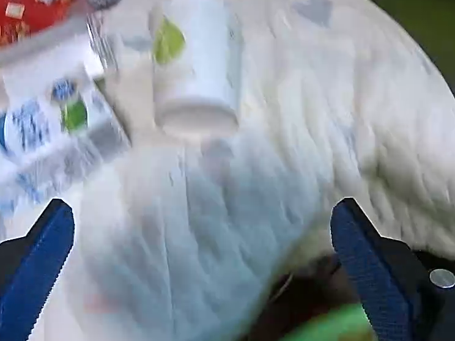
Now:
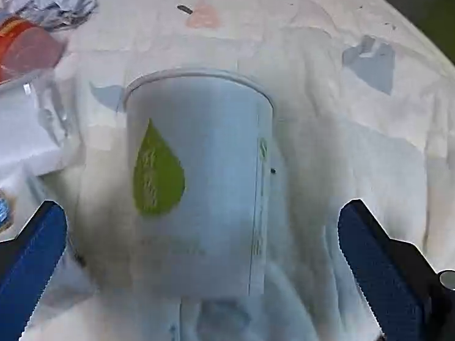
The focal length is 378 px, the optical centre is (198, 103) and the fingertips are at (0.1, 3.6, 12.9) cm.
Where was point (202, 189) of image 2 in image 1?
[194, 45]
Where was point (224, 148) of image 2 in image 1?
[207, 27]
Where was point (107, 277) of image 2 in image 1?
[136, 140]
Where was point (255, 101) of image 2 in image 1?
[226, 8]
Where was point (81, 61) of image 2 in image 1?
[114, 27]
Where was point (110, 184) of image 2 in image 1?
[138, 91]
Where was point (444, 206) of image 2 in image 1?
[369, 83]
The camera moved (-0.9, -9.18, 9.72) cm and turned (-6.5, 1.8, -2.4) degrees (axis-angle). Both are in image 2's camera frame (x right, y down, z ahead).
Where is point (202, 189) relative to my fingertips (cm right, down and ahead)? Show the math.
Match in image 1: (194, 45)
Lens distortion: small
Corrected for the turn = (194, 45) rotated by (6.5, -1.8, 2.4) degrees = (185, 0)
Parallax in y = 0 - 189 = -189 px
Pixels from centre = 0 - 103 = -103 px
Depth = (focal length * move down - pixels from centre * move ahead) / parallax = (378 * (-9.18) - (-103) * 9.72) / (-189) = (-3470.04 - (-1001.16)) / (-189) = -2468.88 / (-189) = 13.1 cm
Right of the camera = (x - centre x) * depth / focal length = (202 - 198) * 13.1 / 378 = 0.1 cm
Down from the camera = (y - centre y) * depth / focal length = (189 - 103) * 13.1 / 378 = 3.0 cm
Offset = (right, down, depth) - fingertips = (0.1, 3.0, 13.1) - (0.1, 3.6, 12.9) = (0.0, -0.6, 0.2) cm
Between the fingers? yes
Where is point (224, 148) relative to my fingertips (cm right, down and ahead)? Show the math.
Match in image 1: (207, 27)
Lens distortion: small
Corrected for the turn = (207, 27) rotated by (6.5, -1.8, 2.4) degrees = (199, -19)
Parallax in y = -19 - 148 = -167 px
Pixels from centre = -19 - 103 = -122 px
Depth = (focal length * move down - pixels from centre * move ahead) / parallax = (378 * (-9.18) - (-122) * 9.72) / (-167) = (-3470.04 - (-1185.84)) / (-167) = -2284.2 / (-167) = 13.7 cm
Right of the camera = (x - centre x) * depth / focal length = (224 - 198) * 13.7 / 378 = 0.9 cm
Down from the camera = (y - centre y) * depth / focal length = (148 - 103) * 13.7 / 378 = 1.6 cm
Offset = (right, down, depth) - fingertips = (0.9, 1.6, 13.7) - (0.1, 3.6, 12.9) = (0.8, -2.0, 0.8) cm
Between the fingers? maybe
